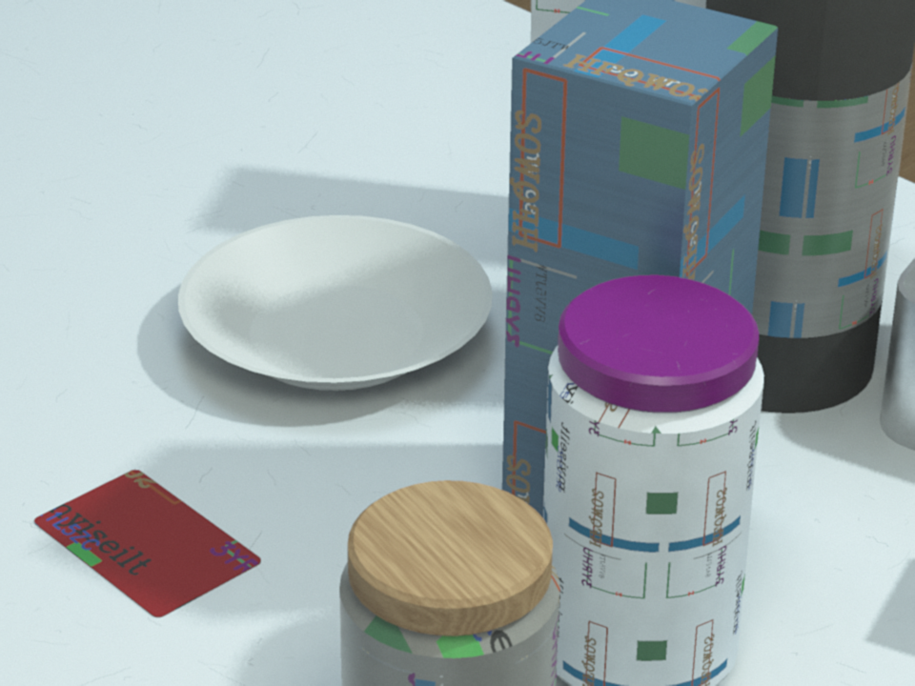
Question: What's the camera depth reading for the plate located at (335, 300)?
Answer: Approximately 113.0 cm.

Question: Straight-line distance, the card located at (147, 542) to the surface at (365, 642)?
Answer: Approximately 22.4 cm.

Question: How far off is the plate located at (335, 300) from the jar located at (651, 480)?
Answer: Approximately 32.8 cm.

Question: Report the depth value at the jar located at (651, 480).
Answer: Approximately 83.4 cm.

Question: How far does the camera sit from the card located at (147, 542)?
Answer: Approximately 97.9 cm.

Question: How much distance lies between the surface at (272, 283) and the surface at (630, 142), point to point?
Answer: Approximately 31.6 cm.

Question: So how far is the surface at (571, 160) from the surface at (545, 649)?
Answer: Approximately 19.0 cm.

